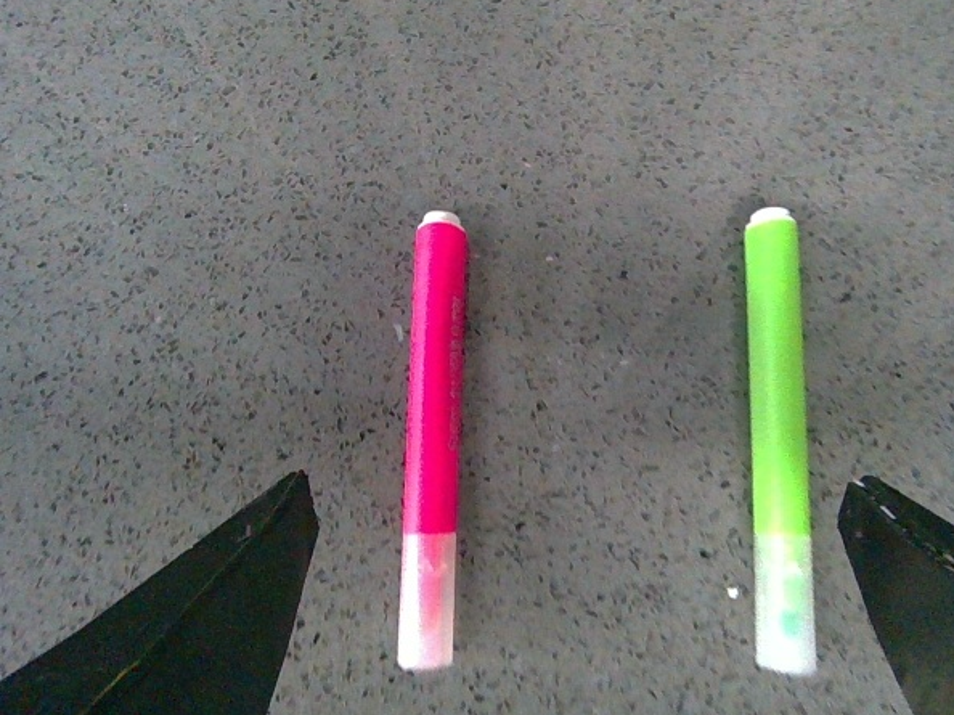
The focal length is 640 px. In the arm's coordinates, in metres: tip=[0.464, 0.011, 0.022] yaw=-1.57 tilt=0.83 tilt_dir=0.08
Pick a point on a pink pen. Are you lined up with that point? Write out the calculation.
Pink pen: pixel (440, 245)
Spot straight below the gripper: (564, 517)
Error right in the picture ≈ -0.037 m
Error up in the picture ≈ 0.078 m
Picture right, in the arm's axes = (cos(yaw), sin(yaw)) = (cos(-1.57), sin(-1.57)) = (0.001, -1.000)
Picture up, in the arm's axes = (-sin(yaw), cos(yaw)) = (1.000, 0.001)
Move = error right × picture right + error up × picture up = -0.037 × (0.001, -1.000) + 0.078 × (1.000, 0.001) = (0.078, 0.037) m
New position = tip + move = (0.464, 0.011) + (0.078, 0.037) = (0.542, 0.048) m
Distance to move = √(0.078² + 0.037²) = 0.086 m
Lined up (within 0.02 m)? 0.086 ≥ 0.02, so no
